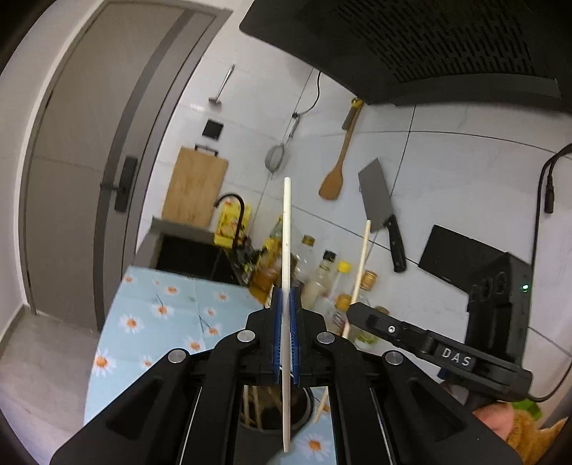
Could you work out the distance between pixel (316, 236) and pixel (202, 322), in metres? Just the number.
0.425
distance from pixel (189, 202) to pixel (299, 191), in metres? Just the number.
0.555
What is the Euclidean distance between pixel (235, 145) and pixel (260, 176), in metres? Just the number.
0.216
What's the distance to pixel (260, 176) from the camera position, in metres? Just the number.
1.142
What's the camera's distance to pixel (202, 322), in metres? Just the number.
0.479
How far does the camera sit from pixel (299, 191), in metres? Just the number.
0.853
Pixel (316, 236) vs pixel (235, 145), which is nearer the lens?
pixel (316, 236)
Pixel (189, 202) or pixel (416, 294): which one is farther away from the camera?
pixel (189, 202)
